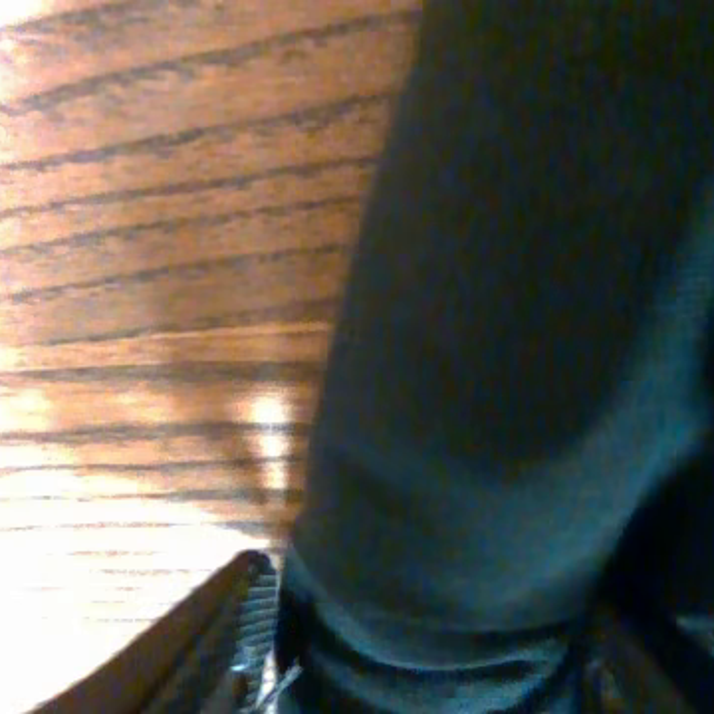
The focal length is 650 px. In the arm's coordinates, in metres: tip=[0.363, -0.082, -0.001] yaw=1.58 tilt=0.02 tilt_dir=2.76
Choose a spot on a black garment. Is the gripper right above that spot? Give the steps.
Black garment: pixel (689, 379)
Where the gripper would land: (417, 586)
Error right in the image ≈ 0.033 m
Error up in the image ≈ 0.036 m
Image right, in the arm's axes = (cos(yaw), sin(yaw)) = (cos(1.58), sin(1.58)) = (-0.009, 1.000)
Image up, in the arm's axes = (-sin(yaw), cos(yaw)) = (-1.000, -0.009)
Move = error right * image right + error up * image up = 0.033 * (-0.009, 1.000) + 0.036 * (-1.000, -0.009) = (-0.036, 0.033) m
Goal = tip + move = (0.363, -0.082) + (-0.036, 0.033) = (0.327, -0.049) m
Distance to move = sqrt((-0.036)^2 + 0.033^2) = 0.049 m
Lined up (within 0.02 m)? 0.049 >= 0.02, so no
